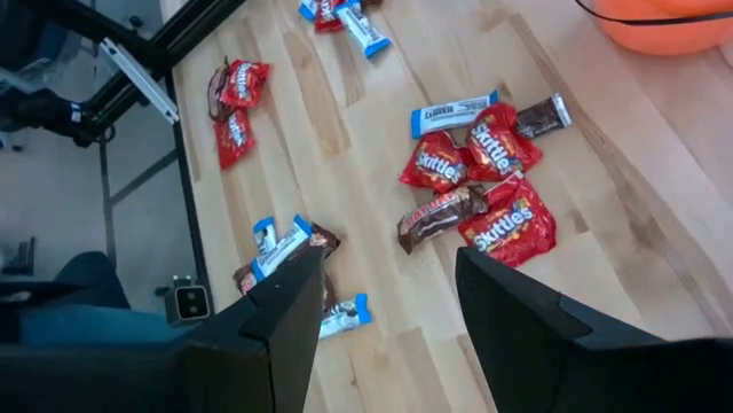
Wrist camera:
Operator check: the red packet at (505, 154) left or right of TCP? right
In this picture, the orange bucket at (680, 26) is left of the gripper or right? right
After going 10cm forward, am I still short of the red packet at (505, 154)? Return a boolean. true
How far should I advance the hand so its fingertips are level with the orange bucket? about 17.2cm
